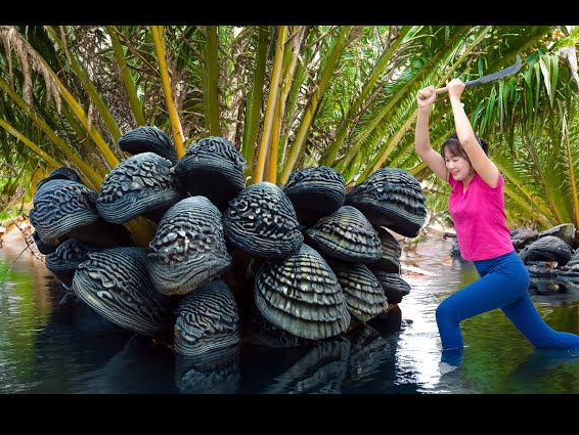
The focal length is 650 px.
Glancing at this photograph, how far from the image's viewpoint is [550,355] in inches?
115

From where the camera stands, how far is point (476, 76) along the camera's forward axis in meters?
5.96

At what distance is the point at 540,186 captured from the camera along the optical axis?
375 inches

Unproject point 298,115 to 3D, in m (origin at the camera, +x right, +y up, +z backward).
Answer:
(0.08, 0.90, -5.68)

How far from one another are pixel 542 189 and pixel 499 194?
23.5 ft

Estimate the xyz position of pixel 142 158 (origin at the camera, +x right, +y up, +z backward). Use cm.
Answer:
(-74, 30, -329)

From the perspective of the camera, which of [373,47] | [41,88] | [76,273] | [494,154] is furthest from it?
[494,154]

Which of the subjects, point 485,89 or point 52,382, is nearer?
point 52,382

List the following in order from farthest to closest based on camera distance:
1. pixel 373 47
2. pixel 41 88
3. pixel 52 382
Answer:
pixel 373 47 > pixel 41 88 > pixel 52 382

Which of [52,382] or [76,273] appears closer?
[52,382]

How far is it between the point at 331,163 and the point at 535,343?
2.81 meters

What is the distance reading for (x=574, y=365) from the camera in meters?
2.74

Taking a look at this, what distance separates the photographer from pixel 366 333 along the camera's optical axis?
3589mm

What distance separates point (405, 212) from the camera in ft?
12.3

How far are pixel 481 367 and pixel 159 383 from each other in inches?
52.4

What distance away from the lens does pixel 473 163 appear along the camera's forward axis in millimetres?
2783

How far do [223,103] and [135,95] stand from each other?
72cm

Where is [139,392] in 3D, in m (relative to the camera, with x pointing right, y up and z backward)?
(-0.56, -0.65, -2.43)

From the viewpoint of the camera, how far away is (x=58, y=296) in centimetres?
493

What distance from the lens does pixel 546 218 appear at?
9.91 meters

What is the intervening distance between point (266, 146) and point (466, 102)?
2.77 m

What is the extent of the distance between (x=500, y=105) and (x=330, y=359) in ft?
11.0

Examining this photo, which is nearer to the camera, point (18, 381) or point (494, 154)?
point (18, 381)
